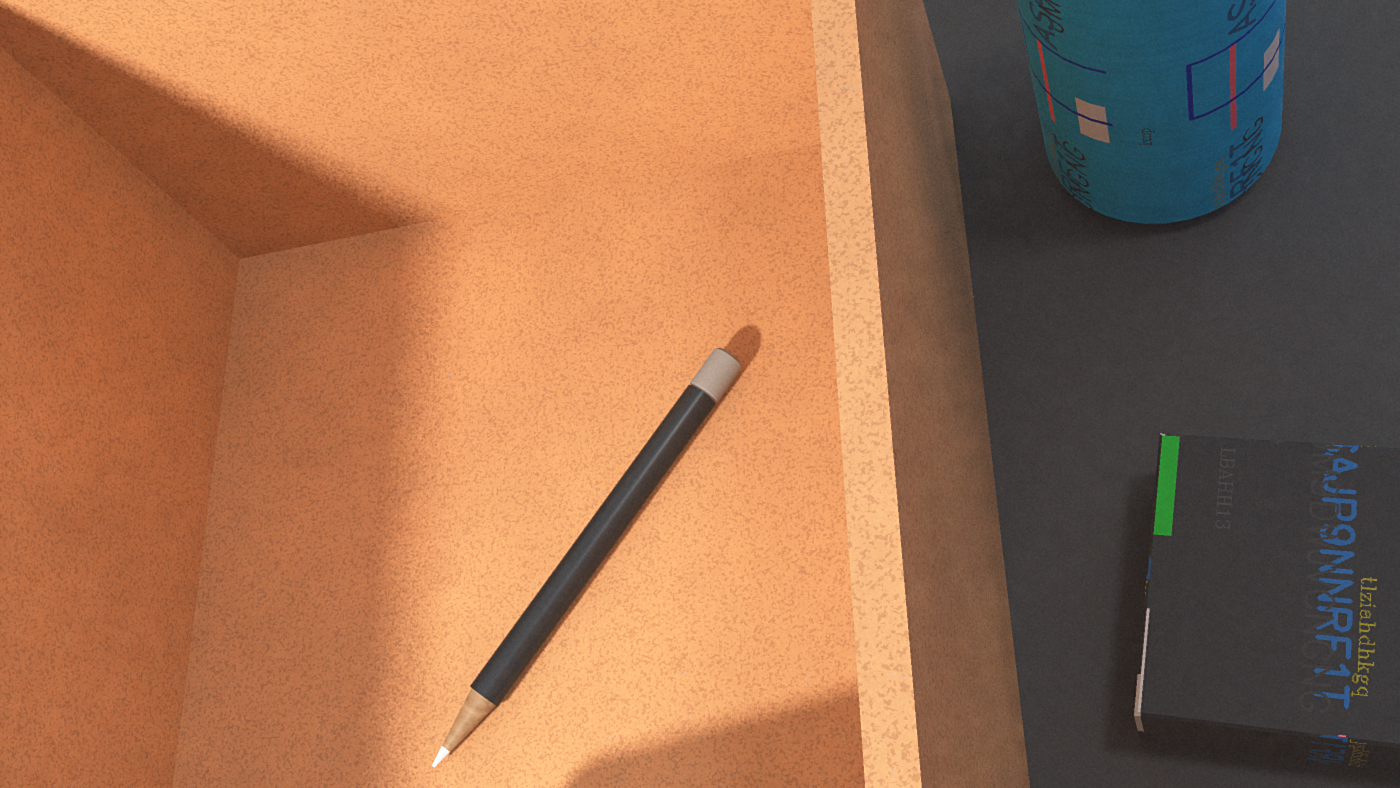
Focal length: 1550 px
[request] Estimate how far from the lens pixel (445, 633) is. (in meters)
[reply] 0.458
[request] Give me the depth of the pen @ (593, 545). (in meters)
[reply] 0.445
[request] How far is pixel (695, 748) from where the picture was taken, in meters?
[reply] 0.420
